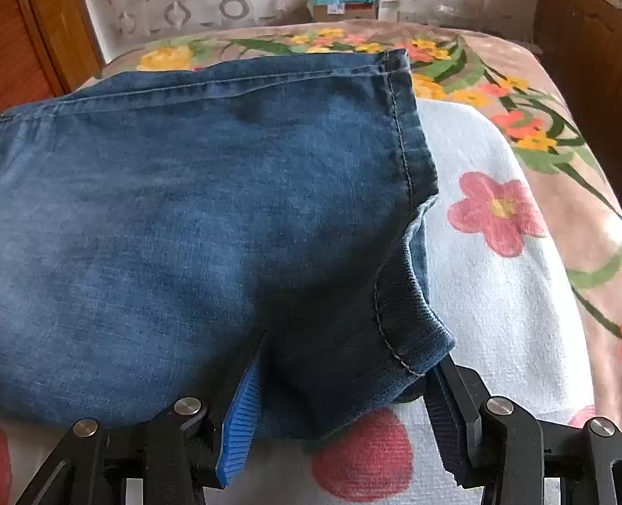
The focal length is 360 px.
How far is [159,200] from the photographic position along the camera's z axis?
0.16 m

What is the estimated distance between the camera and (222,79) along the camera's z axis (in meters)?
0.21

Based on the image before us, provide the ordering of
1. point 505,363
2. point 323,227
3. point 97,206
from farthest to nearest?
1. point 97,206
2. point 323,227
3. point 505,363

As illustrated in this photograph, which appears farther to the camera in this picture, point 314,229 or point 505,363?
point 314,229

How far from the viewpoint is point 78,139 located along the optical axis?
0.665ft

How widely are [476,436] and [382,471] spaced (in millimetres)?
44

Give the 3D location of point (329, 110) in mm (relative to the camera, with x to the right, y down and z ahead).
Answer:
(9, -77, 184)

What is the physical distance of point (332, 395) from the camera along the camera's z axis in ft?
0.34

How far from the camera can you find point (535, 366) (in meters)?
0.11

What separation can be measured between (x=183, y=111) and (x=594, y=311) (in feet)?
1.68

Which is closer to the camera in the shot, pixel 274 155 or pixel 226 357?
pixel 226 357

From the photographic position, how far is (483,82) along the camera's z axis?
0.75 metres

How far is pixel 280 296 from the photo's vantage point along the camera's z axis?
0.423 feet

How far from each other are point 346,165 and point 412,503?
0.458 feet

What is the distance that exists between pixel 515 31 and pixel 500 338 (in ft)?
6.53

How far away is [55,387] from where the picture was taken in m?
0.11

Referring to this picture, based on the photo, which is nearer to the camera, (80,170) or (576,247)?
(80,170)

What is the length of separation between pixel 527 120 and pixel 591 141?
79.7 centimetres

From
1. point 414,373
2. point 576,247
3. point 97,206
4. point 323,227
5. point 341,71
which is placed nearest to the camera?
point 414,373

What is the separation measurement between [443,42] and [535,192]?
67.7 centimetres

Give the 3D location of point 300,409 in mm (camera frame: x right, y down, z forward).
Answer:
(-4, 51, 110)

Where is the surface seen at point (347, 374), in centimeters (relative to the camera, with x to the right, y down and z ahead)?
(1.0, 3.6, 10.1)

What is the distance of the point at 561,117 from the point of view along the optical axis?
640 mm
